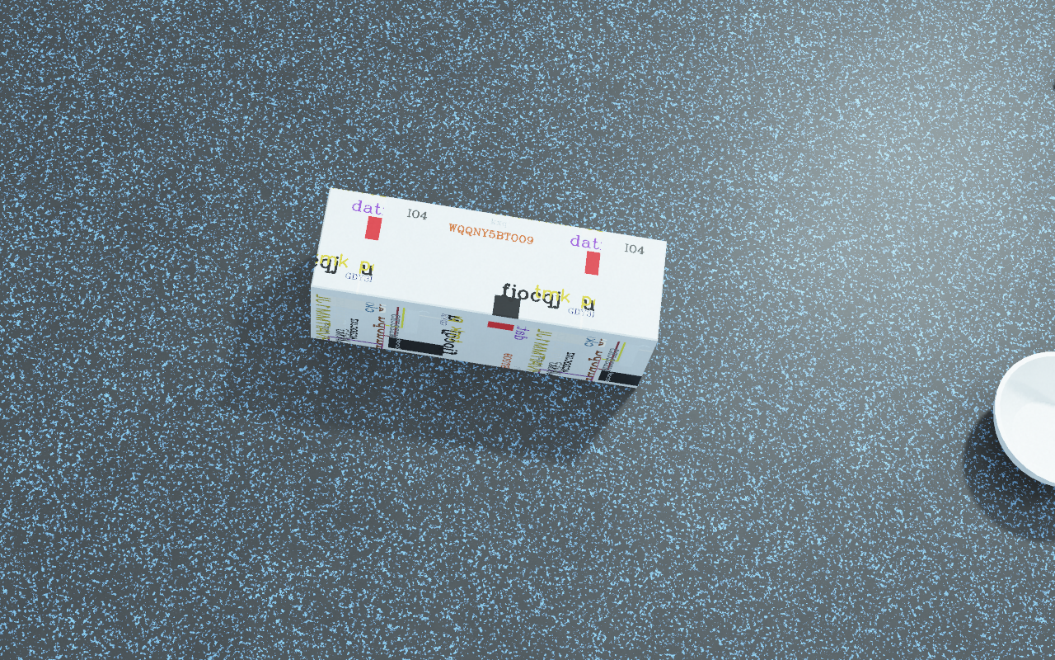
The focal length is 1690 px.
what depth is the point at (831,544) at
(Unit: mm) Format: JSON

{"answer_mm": 1002}

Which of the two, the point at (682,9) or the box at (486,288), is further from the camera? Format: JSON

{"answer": "point at (682,9)"}

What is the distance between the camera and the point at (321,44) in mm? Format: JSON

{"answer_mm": 1108}

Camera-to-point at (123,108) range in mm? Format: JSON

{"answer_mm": 1070}

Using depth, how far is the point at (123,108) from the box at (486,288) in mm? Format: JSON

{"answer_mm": 280}

